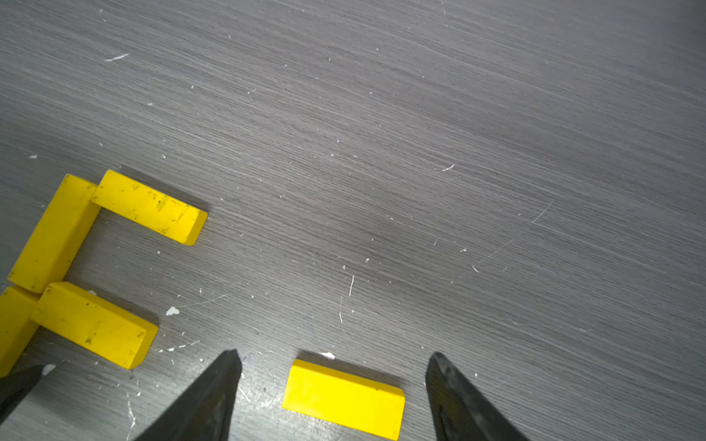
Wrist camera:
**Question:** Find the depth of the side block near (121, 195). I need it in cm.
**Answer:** roughly 21.3 cm

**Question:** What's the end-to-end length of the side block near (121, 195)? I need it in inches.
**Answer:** roughly 3.8 in

